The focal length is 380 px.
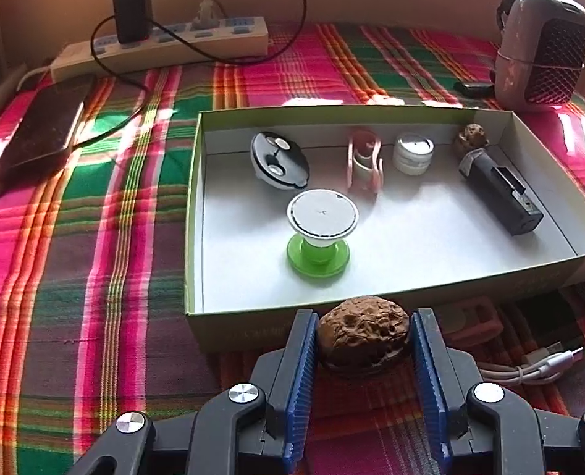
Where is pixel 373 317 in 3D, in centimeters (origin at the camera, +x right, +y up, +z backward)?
(2.3, -2.3, -10.7)

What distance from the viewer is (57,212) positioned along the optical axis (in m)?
0.22

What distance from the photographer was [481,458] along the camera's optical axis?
0.06 m

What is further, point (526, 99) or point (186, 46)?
point (186, 46)

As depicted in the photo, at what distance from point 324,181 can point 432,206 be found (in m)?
0.07

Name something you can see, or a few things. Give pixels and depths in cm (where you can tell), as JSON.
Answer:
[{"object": "bed", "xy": [55, 267], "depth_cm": 19.7}, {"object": "green-footed spool", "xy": [319, 229], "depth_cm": 17.3}, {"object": "cardboard tray", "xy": [388, 292]}]

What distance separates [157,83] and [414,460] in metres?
0.37

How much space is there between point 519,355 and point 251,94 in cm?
28.7

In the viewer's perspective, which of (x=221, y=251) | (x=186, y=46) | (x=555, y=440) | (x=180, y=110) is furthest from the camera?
(x=186, y=46)

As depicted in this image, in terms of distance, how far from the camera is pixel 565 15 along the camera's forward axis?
9.61 inches

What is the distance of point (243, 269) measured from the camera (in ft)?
0.65

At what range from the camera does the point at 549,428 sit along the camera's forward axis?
6.1cm

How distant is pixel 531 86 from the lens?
0.29 m

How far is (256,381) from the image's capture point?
89 millimetres

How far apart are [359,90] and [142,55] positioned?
0.23 meters

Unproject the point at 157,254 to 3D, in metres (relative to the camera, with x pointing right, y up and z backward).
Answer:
(-0.076, -0.010, -0.205)

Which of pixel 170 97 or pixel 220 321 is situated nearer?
pixel 220 321

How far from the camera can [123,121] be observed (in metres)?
0.29
